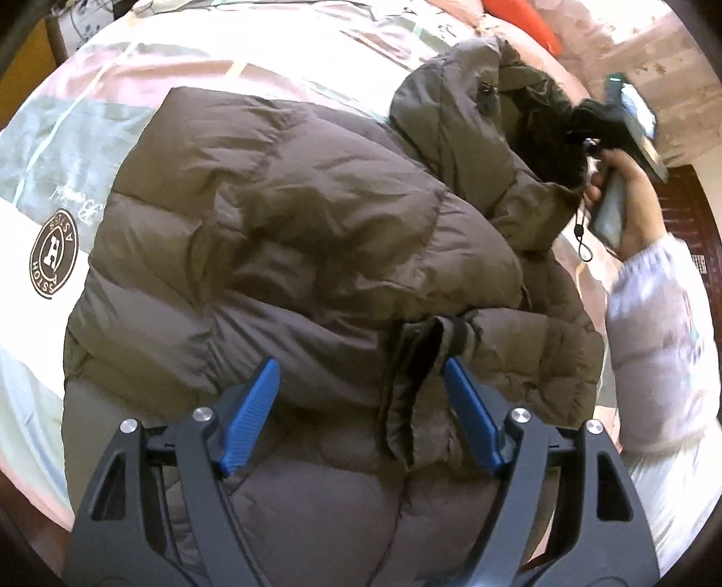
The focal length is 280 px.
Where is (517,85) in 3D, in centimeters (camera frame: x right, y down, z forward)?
(23.2, -30.0, 27.9)

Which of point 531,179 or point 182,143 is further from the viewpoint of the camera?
point 531,179

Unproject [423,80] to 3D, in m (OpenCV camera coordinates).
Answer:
(0.070, -0.232, 0.240)

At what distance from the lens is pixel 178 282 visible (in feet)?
0.529

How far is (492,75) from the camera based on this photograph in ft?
0.741

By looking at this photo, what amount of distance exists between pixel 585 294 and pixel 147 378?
639mm

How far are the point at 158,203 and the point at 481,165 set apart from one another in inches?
11.38

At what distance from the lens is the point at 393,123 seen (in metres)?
0.263

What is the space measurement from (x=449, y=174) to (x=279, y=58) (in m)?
0.250

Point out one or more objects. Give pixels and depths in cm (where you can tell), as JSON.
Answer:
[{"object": "olive-brown puffer jacket", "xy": [289, 235]}, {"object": "hood", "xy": [474, 113], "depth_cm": 22.9}, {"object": "bed", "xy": [68, 149]}, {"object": "dark strap", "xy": [451, 334]}]

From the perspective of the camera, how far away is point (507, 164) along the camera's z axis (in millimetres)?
238

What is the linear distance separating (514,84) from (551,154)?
120 millimetres

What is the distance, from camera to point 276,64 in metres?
0.237

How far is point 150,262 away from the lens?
0.148m

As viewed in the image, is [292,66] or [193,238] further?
[292,66]

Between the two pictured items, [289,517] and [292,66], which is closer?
[289,517]

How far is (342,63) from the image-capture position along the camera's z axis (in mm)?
272

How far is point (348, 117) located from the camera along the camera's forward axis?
0.234m
